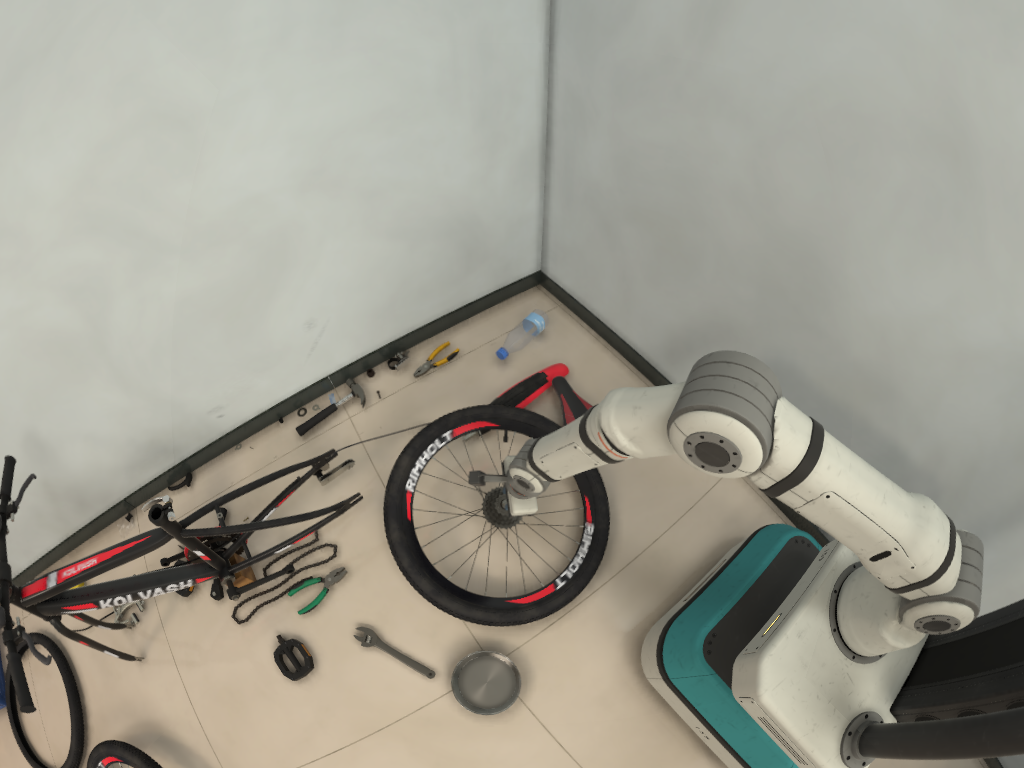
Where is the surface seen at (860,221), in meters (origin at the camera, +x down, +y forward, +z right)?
(-0.280, 0.542, 0.600)

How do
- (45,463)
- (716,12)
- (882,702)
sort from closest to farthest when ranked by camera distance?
(882,702) < (716,12) < (45,463)

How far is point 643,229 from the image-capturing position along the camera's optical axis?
1.019 meters

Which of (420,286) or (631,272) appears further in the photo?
(420,286)

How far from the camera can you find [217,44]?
489 millimetres

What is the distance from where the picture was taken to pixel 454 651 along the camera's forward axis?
0.846m

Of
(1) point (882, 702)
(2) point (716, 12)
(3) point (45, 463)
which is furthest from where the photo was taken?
(3) point (45, 463)

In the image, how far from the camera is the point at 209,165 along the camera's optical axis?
64.7cm

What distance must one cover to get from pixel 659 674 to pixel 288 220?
1.235 m

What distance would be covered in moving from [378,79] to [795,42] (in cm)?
81.8

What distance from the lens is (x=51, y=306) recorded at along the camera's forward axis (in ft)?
1.790

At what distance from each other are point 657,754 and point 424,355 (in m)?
1.293

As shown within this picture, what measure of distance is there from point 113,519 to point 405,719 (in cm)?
114.2

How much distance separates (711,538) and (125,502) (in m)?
1.752

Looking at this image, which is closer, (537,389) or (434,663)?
(434,663)

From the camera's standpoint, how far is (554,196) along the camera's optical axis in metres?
1.245

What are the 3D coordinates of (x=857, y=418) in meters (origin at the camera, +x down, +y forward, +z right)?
(0.073, 0.715, 0.732)

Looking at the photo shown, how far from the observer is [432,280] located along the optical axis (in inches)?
49.60

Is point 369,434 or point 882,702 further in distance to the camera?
point 369,434

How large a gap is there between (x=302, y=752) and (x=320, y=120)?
1412mm

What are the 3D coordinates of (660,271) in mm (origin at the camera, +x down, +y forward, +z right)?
(-289, 1046, 381)

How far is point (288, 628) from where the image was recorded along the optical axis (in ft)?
2.793

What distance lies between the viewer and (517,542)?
1007mm
